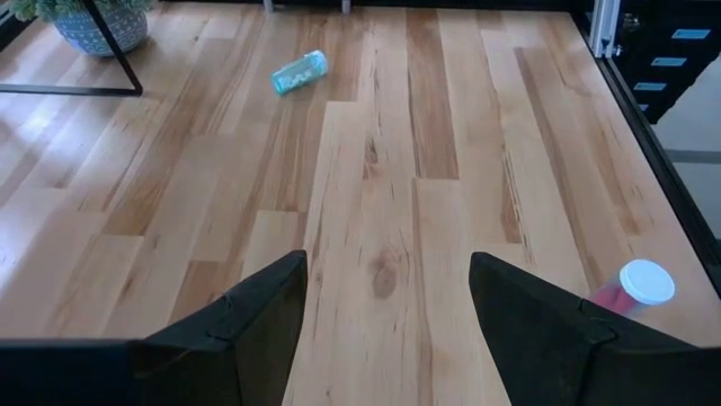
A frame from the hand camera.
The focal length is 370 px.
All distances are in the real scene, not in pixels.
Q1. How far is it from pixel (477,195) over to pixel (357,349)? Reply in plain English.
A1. Roughly 6.6 in in a straight line.

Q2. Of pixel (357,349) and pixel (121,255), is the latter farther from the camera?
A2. yes

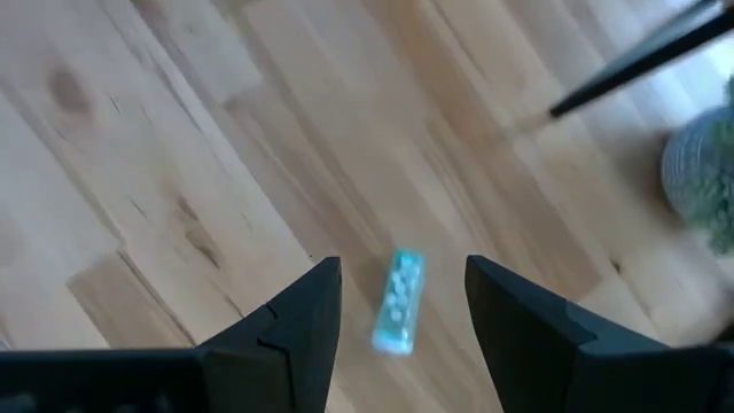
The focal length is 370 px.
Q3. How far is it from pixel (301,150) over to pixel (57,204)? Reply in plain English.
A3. Roughly 6.1 in in a straight line.

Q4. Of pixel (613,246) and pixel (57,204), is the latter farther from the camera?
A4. no

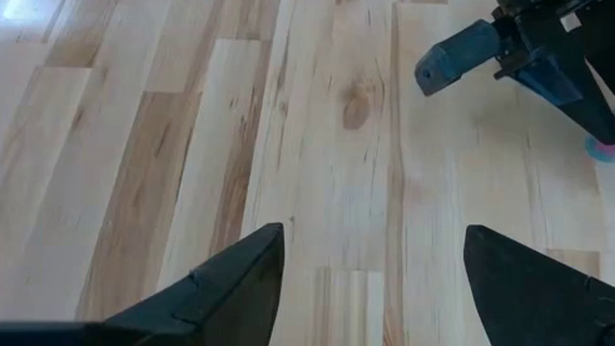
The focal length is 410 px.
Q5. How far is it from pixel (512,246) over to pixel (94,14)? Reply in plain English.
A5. Roughly 14.2 in in a straight line.

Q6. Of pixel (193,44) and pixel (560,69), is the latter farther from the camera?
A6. no

